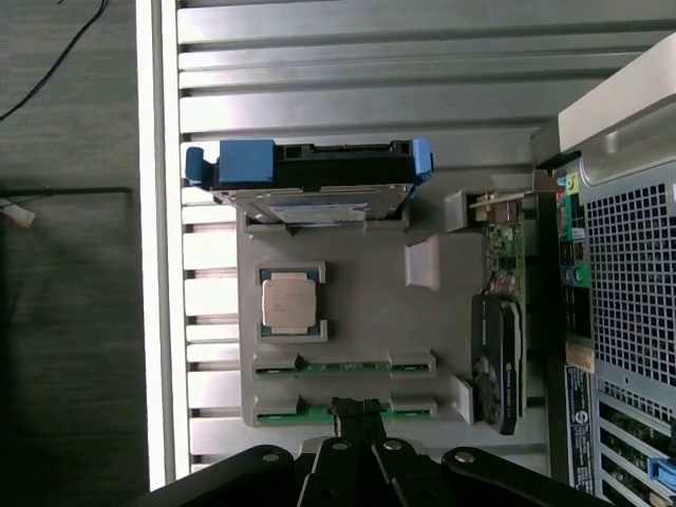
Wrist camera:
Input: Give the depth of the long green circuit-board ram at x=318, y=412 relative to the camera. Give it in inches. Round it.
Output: 13 in
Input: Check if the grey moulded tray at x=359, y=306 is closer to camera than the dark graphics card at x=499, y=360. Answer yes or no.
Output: no
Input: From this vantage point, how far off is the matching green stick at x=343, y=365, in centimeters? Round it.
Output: 34 cm
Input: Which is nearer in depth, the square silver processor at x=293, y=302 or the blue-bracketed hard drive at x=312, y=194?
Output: the blue-bracketed hard drive
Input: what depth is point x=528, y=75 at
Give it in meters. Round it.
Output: 0.36 m
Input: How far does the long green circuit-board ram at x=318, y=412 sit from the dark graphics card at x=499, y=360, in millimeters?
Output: 145 mm
